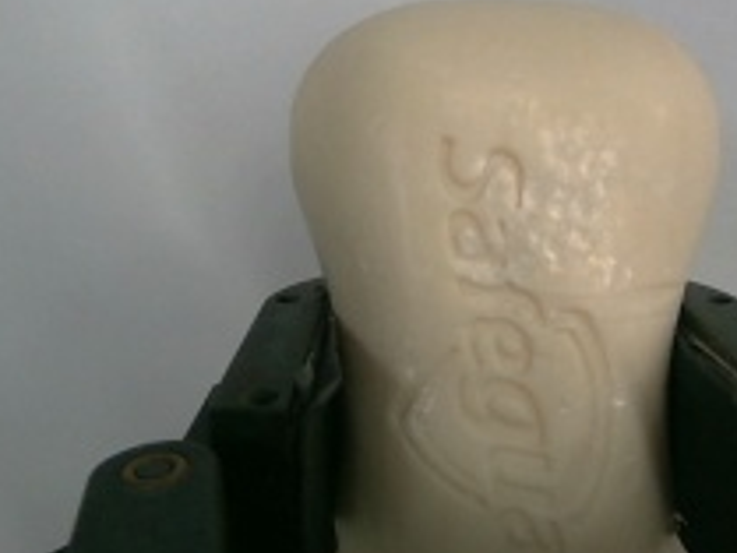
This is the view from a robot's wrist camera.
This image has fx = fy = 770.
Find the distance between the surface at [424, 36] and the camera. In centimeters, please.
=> 8.3cm or so.
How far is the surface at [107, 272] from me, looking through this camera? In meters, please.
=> It's 0.148m away.
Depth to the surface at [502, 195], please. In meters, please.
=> The surface at [502, 195] sits about 0.077m away.
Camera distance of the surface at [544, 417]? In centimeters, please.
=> It's about 7.8cm away.
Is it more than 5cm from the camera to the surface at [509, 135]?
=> Yep.
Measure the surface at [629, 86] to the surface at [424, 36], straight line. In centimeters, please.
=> I get 2.3cm.
